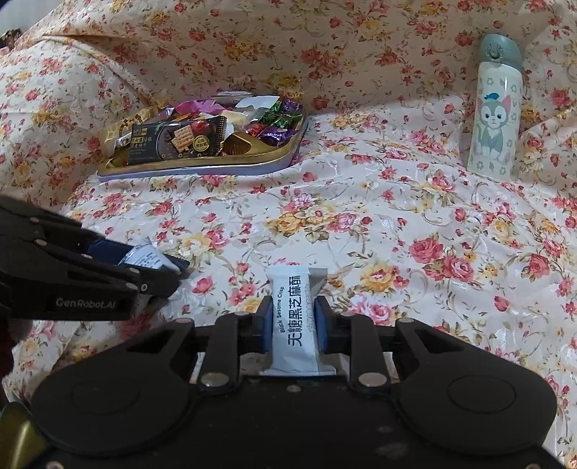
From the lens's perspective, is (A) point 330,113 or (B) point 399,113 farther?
(A) point 330,113

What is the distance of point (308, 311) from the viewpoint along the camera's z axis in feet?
0.42

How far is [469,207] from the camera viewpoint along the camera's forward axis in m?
0.23

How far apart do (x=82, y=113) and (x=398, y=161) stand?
0.48 m

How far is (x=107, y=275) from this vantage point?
11.6 cm

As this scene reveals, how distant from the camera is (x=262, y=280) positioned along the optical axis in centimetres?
19.3

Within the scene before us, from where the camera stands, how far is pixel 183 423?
41 mm

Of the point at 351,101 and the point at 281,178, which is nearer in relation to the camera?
the point at 281,178

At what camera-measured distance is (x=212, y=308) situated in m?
0.18

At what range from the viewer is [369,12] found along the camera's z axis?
0.781ft

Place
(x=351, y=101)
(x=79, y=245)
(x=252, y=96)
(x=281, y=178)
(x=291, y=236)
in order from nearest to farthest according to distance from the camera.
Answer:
(x=79, y=245) → (x=291, y=236) → (x=281, y=178) → (x=252, y=96) → (x=351, y=101)

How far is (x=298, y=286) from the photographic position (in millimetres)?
137

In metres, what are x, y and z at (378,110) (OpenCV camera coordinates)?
(0.125, -0.191, 0.365)

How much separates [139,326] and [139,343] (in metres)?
0.12

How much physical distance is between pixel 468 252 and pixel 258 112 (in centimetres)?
27.8

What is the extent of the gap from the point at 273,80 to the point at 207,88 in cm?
12.5

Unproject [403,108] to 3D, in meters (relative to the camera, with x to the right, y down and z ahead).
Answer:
(0.160, -0.190, 0.346)

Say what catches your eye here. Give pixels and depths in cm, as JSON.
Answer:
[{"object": "white black sesame crisp bar", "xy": [292, 346], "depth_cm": 11.6}, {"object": "cartoon cat", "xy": [494, 119], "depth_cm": 23.4}, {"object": "dark cracker pack", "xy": [173, 140], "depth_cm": 28.3}, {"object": "gold tray", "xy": [199, 164], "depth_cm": 27.4}]
